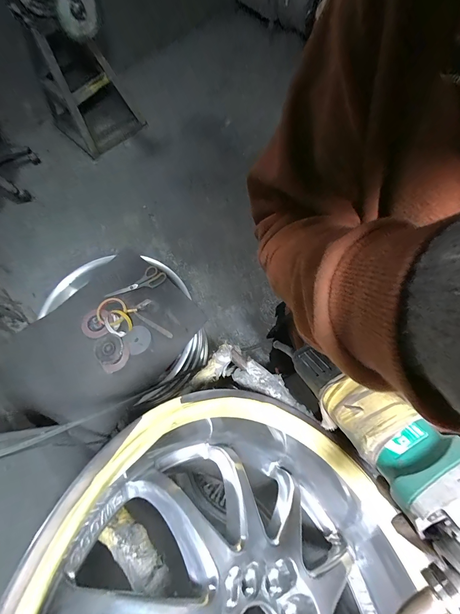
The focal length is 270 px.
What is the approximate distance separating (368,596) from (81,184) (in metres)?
1.628

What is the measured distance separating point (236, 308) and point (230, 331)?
4.34 inches

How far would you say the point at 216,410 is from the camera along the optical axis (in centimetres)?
37.1

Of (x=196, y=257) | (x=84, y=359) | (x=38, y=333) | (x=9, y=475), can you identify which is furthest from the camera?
(x=196, y=257)

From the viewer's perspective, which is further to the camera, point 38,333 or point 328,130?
point 38,333

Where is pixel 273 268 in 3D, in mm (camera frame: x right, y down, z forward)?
(37, -32, 227)

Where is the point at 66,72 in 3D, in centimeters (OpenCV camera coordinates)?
(-82.1, -117.6, 135.7)

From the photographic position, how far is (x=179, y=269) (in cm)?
127.6

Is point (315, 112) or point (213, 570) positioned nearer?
point (315, 112)

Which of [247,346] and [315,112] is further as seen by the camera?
[247,346]

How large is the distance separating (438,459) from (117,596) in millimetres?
289

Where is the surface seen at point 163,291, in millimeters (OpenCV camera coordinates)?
(-212, -49, 861)

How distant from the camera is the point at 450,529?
0.183 meters

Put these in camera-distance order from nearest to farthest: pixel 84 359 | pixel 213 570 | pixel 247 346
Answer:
pixel 213 570
pixel 84 359
pixel 247 346

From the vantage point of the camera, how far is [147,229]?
4.765ft

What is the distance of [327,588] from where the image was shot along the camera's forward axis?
305mm

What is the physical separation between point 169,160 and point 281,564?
5.088ft

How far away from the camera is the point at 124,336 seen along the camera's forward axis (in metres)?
0.790

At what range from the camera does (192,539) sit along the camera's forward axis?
0.285 meters

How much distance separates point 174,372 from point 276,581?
526mm

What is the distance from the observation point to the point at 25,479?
594 mm

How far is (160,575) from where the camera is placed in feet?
1.250

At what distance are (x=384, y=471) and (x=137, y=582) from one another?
37.9cm
